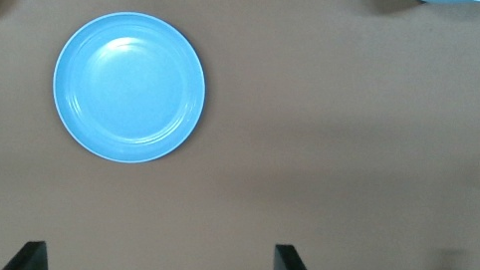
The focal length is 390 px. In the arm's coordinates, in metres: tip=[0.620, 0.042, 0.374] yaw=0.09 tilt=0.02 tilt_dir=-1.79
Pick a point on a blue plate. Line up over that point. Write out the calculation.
Blue plate: pixel (128, 84)
Spot straight below the gripper: (181, 120)
Gap right in the image: about -0.070 m
Gap up in the image: about 0.049 m
Image right, in the arm's axes = (cos(yaw), sin(yaw)) = (cos(0.09), sin(0.09)) = (0.996, 0.090)
Image up, in the arm's axes = (-sin(yaw), cos(yaw)) = (-0.090, 0.996)
Move = gap right * image right + gap up * image up = -0.070 * (0.996, 0.090) + 0.049 * (-0.090, 0.996) = (-0.074, 0.043) m
Goal = tip + move = (0.620, 0.042) + (-0.074, 0.043) = (0.546, 0.085) m
Distance to move = sqrt((-0.074)^2 + 0.043^2) = 0.086 m
Lined up before the move (within 0.02 m)? 0.086 >= 0.02, so no
